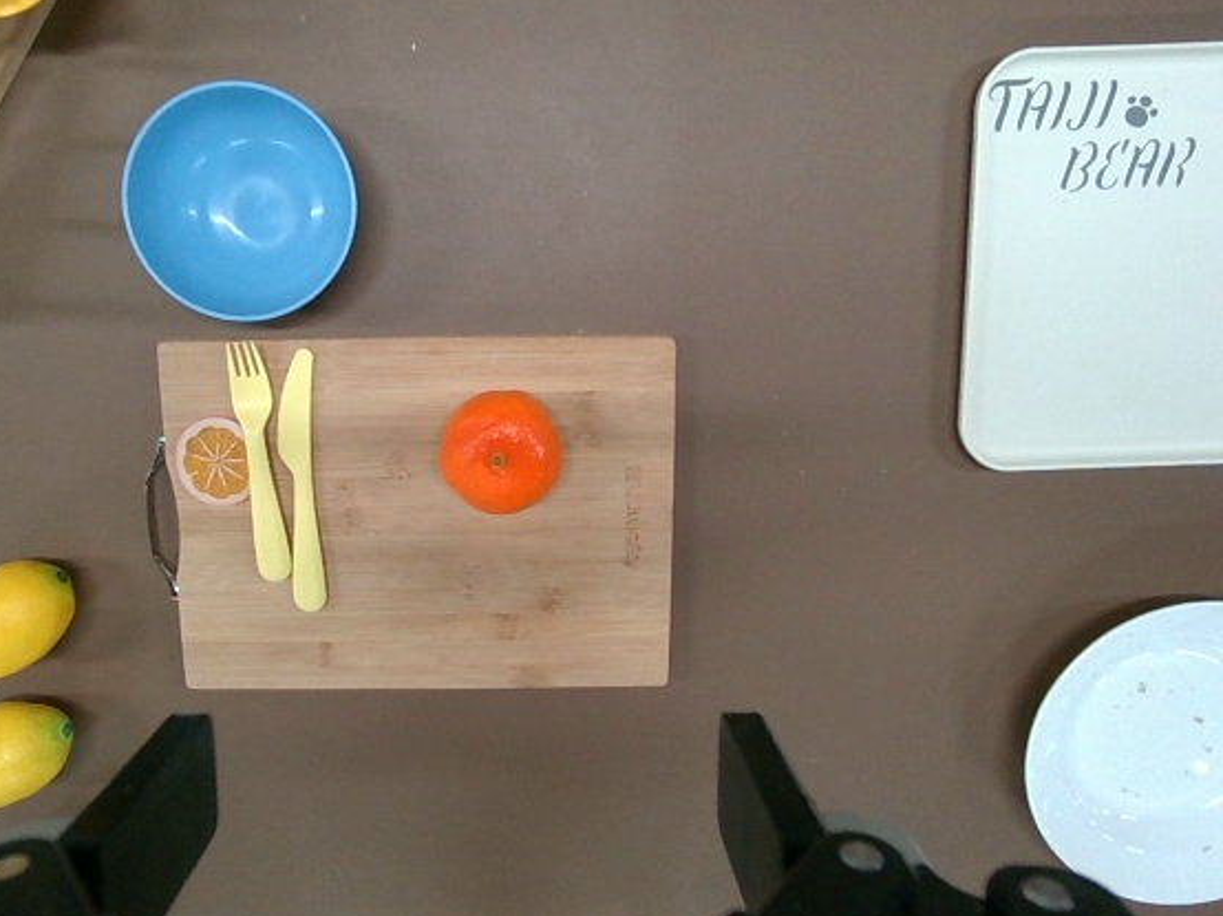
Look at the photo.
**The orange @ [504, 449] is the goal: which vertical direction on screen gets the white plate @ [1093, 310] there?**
Down

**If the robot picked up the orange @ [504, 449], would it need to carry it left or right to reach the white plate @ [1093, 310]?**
Right

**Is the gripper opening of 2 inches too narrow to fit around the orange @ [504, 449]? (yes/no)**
Yes

